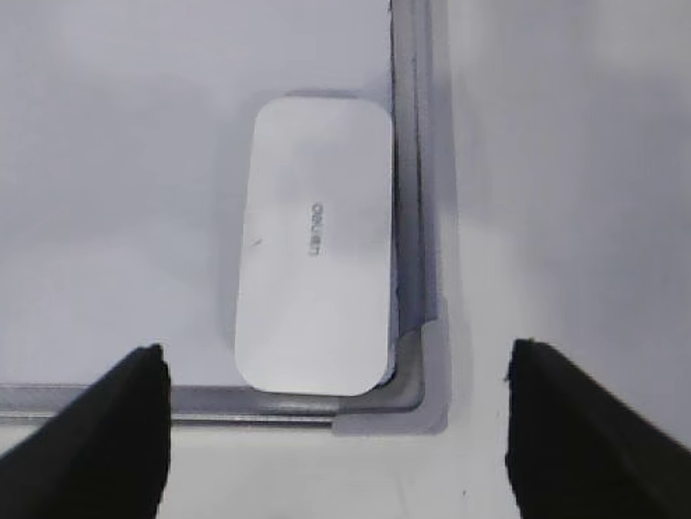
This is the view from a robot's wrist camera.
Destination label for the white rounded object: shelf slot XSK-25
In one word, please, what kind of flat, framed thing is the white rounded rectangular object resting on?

Board

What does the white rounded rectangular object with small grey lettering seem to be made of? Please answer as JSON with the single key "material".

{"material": "plastic"}

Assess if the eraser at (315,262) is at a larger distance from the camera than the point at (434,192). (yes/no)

No

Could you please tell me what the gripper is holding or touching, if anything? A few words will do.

Nothing at all

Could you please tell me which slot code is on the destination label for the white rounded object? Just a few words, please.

Shelf slot XSK-25

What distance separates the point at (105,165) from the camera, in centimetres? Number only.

32.8

